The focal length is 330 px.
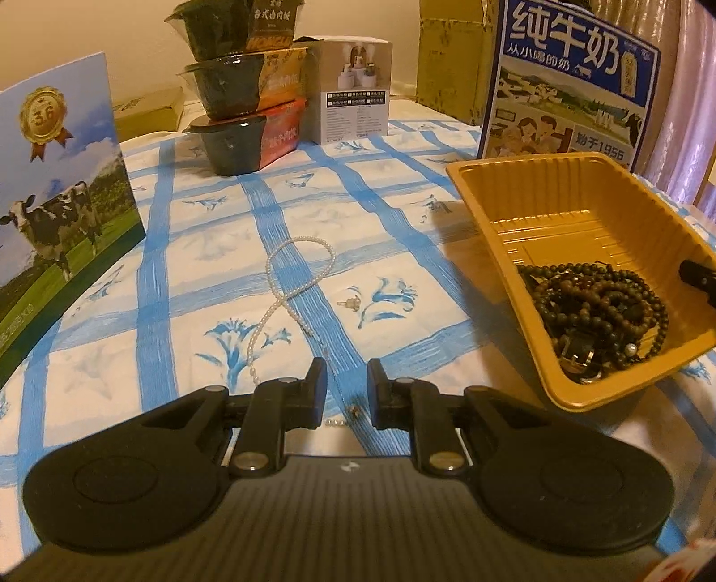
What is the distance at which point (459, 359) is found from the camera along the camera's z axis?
204 millimetres

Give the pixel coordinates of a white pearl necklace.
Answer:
(287,291)

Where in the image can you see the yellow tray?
(488,215)

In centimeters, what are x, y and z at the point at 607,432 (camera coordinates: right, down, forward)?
(16.9, 9.7, 15.2)

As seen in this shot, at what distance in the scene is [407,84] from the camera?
1033 millimetres

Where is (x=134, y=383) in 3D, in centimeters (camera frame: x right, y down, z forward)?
(-13.9, 6.5, 17.6)

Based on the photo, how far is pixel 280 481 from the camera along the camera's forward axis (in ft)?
0.18

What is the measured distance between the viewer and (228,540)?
38mm

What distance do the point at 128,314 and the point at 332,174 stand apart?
291mm

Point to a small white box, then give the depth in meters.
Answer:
(354, 108), 0.492 meters

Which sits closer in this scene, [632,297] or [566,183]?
[632,297]

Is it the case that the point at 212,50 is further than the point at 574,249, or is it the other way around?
the point at 212,50

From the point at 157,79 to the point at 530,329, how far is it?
110.2cm

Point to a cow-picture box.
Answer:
(58, 188)

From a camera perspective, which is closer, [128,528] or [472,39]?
[128,528]

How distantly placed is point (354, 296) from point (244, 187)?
222 mm

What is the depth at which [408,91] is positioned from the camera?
0.98 m

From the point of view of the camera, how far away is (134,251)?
0.28 meters

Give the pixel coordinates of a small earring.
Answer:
(350,303)

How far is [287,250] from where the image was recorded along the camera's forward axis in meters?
0.29

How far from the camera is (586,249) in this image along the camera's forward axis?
0.892 ft

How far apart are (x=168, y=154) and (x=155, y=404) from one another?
46.3cm
